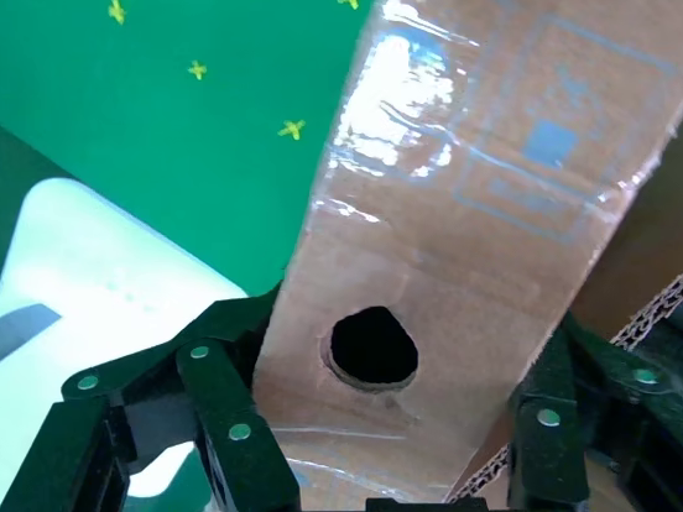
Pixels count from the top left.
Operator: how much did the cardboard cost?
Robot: i can't tell the cost from a photo.
Operator: How far off is the spot located at (465, 176) from whoever took this picture?
Robot: 92 mm.
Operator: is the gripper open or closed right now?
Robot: it's open
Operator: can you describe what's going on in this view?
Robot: a brown cardboard surface with a round hole and shiny clear tape sits between two black gripper fingers. behind it is a green surface with small yellow cross marks, and there's a bright white object with rounded corners on the left.
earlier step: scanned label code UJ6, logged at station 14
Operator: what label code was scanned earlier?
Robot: the label code scanned earlier was UJ6.
Operator: does the spot at (385, 213) sit closer to the lens than the spot at (68, 343) does
(Y/N)
Robot: Y.
